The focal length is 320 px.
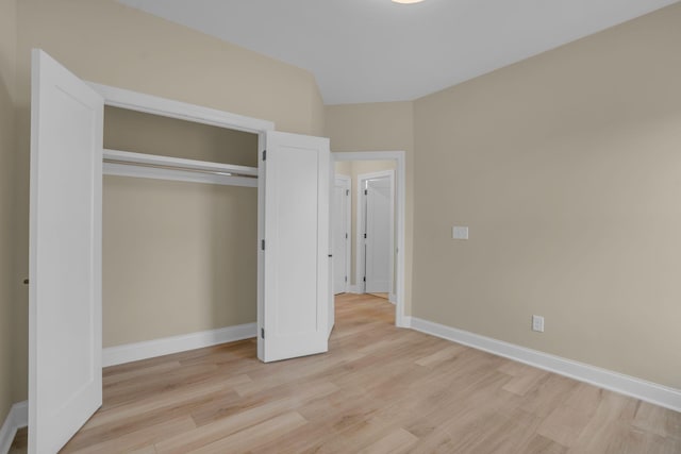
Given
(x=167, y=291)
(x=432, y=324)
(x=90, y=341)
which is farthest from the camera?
(x=432, y=324)

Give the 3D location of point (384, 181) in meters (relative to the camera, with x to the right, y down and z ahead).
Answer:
(0.81, -0.84, 5.91)

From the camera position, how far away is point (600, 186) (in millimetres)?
2523

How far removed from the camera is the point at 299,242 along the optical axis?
297 cm

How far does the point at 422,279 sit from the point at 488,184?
130 centimetres

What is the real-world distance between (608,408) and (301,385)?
2122 millimetres

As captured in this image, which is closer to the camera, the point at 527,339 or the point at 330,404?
the point at 330,404

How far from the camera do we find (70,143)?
1.77m

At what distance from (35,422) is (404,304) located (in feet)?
10.7

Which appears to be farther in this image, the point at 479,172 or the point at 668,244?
the point at 479,172

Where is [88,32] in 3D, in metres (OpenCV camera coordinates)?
(-1.69, -1.31, 2.16)

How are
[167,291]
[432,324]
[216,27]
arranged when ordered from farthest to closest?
1. [432,324]
2. [167,291]
3. [216,27]

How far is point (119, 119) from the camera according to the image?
285 centimetres

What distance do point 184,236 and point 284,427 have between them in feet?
6.61

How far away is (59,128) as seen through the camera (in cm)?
168

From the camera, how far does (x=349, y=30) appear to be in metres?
2.54

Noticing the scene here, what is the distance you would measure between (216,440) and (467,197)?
2.99m

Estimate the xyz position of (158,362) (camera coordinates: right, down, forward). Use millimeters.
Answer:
(-1600, 1185, 2828)

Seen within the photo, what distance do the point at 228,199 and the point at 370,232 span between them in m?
3.12

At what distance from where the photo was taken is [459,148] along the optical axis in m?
3.48

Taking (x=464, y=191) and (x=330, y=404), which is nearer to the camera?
(x=330, y=404)

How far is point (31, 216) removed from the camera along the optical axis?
153 centimetres

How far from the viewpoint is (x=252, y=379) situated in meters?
2.54
